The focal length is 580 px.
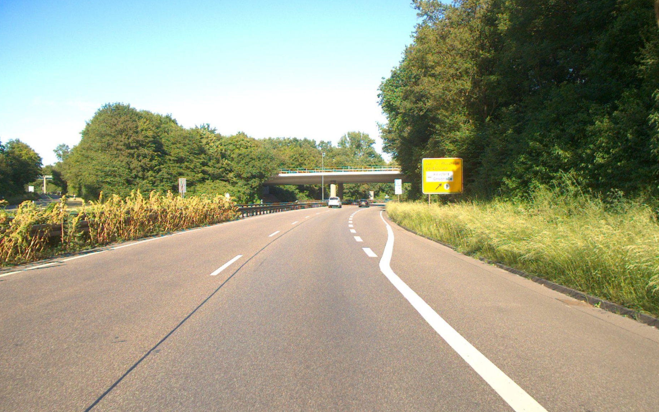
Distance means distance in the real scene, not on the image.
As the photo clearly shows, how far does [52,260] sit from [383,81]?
5082cm

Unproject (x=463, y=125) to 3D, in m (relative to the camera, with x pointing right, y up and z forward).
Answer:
(9.84, 5.65, 42.42)

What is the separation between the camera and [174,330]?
6288mm

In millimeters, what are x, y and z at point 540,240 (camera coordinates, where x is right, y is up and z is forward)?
(4348, -676, 11936)

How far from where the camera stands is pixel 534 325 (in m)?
7.05

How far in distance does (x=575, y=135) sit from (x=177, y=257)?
16.0 m

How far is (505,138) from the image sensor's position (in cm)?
3104

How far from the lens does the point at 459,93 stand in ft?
138

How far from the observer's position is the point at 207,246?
15.8 meters

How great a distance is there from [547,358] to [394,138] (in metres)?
74.4

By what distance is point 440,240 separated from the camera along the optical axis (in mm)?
21101

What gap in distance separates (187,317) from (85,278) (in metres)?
3.40

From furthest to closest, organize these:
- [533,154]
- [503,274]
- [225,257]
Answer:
1. [533,154]
2. [225,257]
3. [503,274]

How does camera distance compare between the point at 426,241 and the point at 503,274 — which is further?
the point at 426,241

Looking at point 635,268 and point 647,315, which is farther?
point 635,268

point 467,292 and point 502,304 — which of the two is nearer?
point 502,304

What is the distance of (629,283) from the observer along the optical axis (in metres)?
8.82

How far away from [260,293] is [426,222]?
62.9ft

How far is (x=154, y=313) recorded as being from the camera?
7.31 metres

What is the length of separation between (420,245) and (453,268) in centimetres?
581

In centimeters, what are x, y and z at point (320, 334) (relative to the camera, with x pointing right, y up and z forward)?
(-9, -133, 628)

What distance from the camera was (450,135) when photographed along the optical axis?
42829 millimetres

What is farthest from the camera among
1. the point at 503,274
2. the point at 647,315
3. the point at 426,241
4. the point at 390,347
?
the point at 426,241
